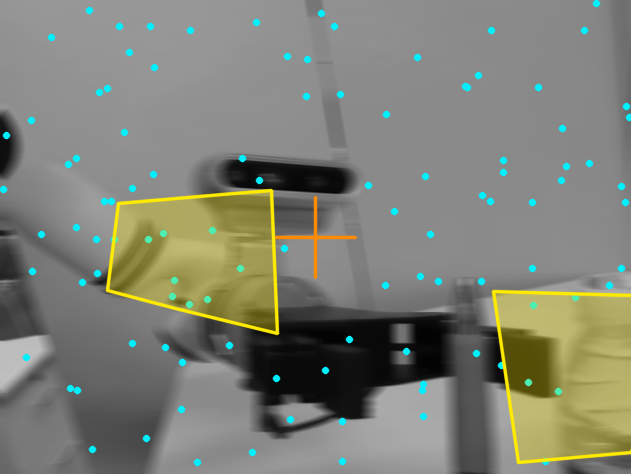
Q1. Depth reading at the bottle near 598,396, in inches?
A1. 12 inches

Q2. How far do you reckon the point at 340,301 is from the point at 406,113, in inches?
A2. 10 inches

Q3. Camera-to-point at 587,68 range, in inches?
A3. 28 inches

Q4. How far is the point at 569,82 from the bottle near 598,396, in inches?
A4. 21 inches

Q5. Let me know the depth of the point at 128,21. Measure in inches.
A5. 27 inches

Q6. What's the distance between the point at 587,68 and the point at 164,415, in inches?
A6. 27 inches

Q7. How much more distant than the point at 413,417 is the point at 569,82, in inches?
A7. 8 inches

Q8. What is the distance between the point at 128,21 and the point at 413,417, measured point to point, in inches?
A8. 21 inches

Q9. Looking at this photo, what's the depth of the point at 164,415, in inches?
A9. 31 inches

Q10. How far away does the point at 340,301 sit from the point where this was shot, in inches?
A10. 31 inches

